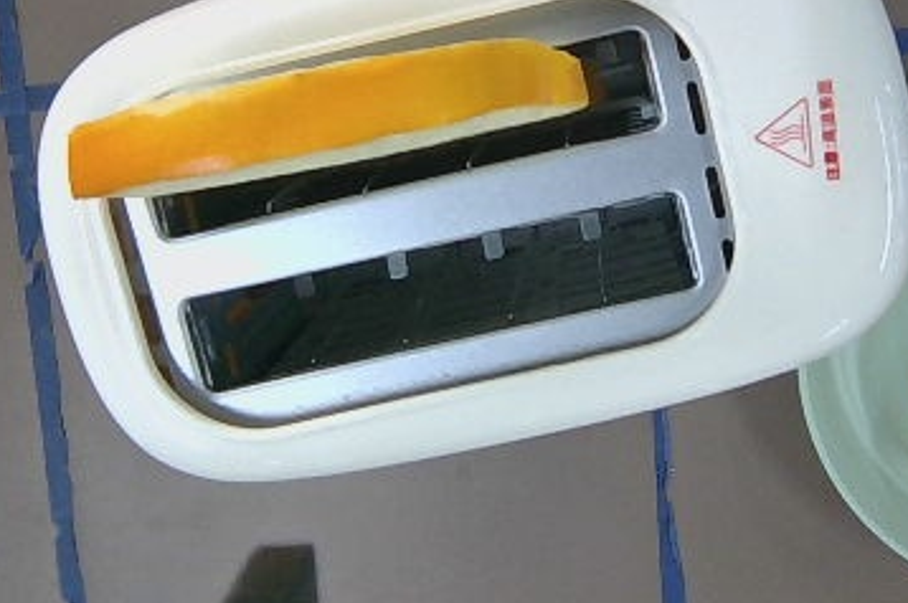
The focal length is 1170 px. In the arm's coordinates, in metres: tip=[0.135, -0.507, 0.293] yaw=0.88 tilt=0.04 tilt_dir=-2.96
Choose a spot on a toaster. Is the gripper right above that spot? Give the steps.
Toaster: at (663, 244)
Going straight down, the gripper lands at: (648, 330)
Error right in the picture ≈ 0.004 m
Error up in the picture ≈ 0.017 m
Picture right, in the arm's axes = (cos(yaw), sin(yaw)) = (cos(0.88), sin(0.88)) = (0.637, 0.771)
Picture up, in the arm's axes = (-sin(yaw), cos(yaw)) = (-0.771, 0.637)
Move = error right * picture right + error up * picture up = 0.004 * (0.637, 0.771) + 0.017 * (-0.771, 0.637) = (-0.011, 0.014) m
New position = tip + move = (0.135, -0.507) + (-0.011, 0.014) = (0.124, -0.493) m
Length of the move = sqrt((-0.011)^2 + 0.014^2) = 0.018 m
Lined up (within 0.02 m)? 0.018 < 0.02, so yes
